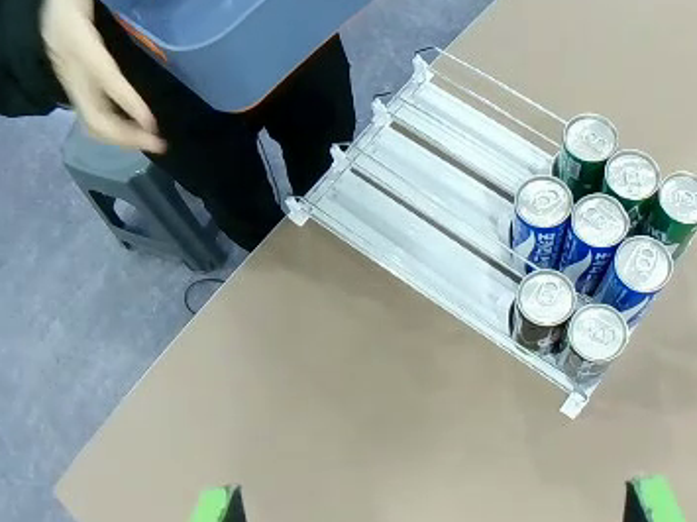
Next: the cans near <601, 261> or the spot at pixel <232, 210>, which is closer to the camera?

cans near <601, 261>

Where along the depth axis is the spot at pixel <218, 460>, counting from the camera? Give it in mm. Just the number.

711

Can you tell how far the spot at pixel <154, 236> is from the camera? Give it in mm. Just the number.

1766

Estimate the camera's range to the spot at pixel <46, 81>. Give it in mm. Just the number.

559

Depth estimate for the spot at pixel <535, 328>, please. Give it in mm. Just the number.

601

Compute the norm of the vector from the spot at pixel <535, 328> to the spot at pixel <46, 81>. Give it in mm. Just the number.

478

